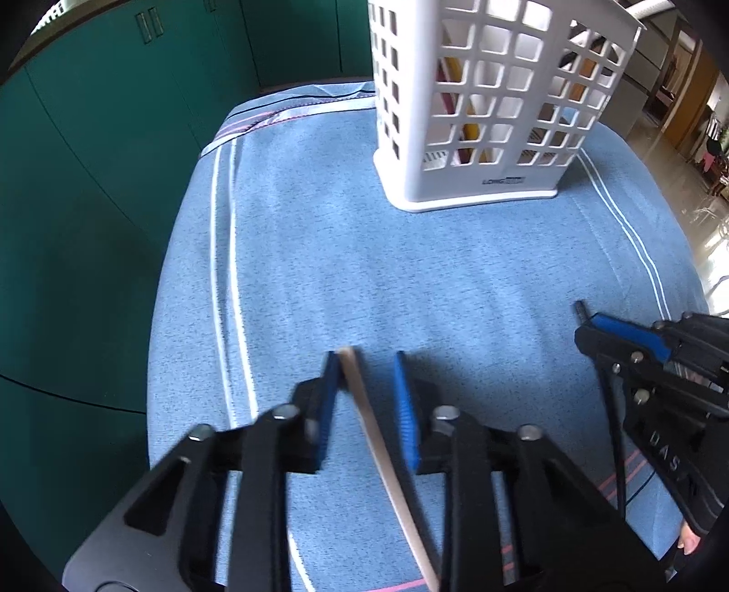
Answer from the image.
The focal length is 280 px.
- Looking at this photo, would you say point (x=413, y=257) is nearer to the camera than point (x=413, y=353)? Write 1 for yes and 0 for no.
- 0
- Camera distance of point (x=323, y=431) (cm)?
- Maybe 7.7 centimetres.
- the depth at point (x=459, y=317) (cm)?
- Looks like 13.9 centimetres.
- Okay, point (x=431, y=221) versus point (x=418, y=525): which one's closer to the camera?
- Point (x=418, y=525), I think.
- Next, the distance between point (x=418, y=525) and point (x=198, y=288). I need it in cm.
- It's about 17.4 centimetres.
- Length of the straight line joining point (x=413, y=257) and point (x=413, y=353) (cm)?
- Estimated: 5.3 centimetres.
